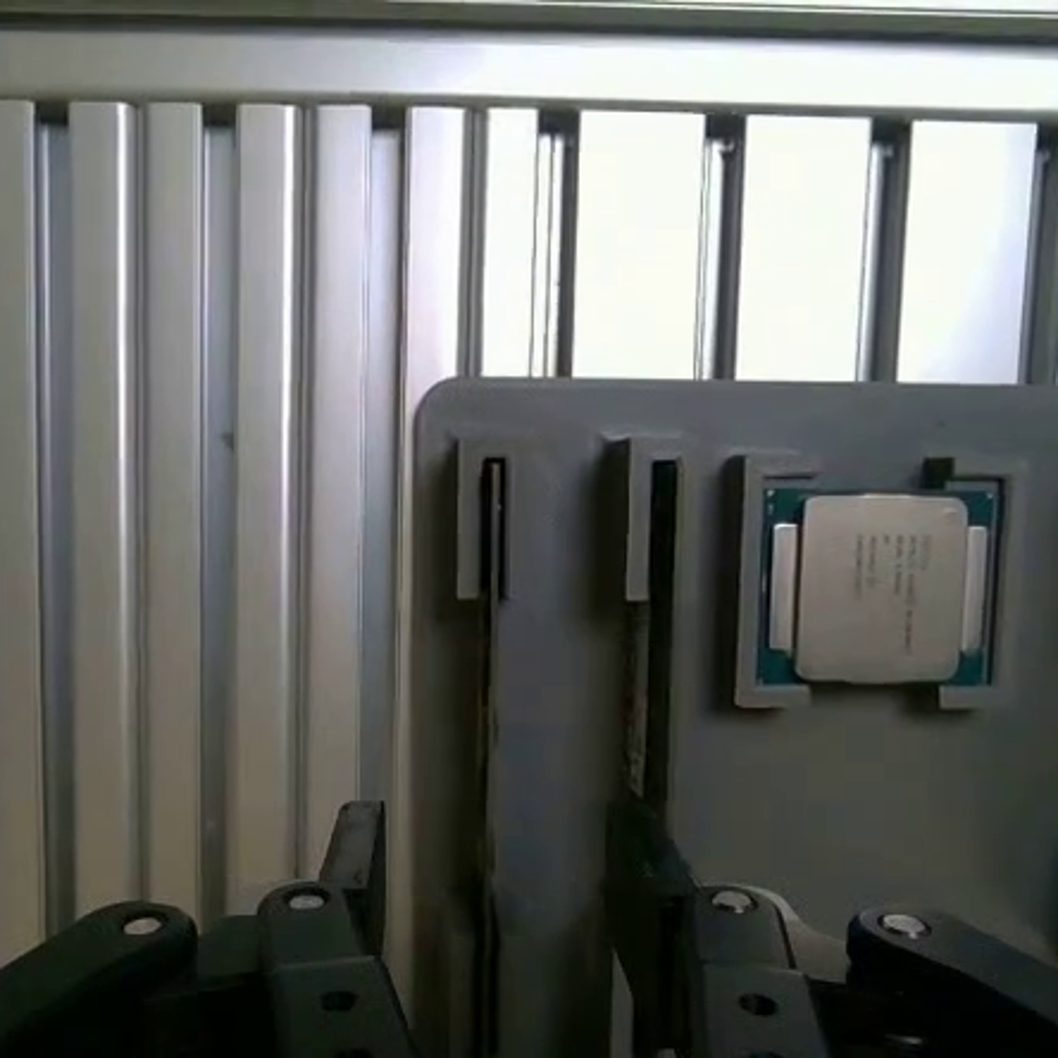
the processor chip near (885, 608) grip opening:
1.5 inches.
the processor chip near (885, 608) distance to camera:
8.2 inches.
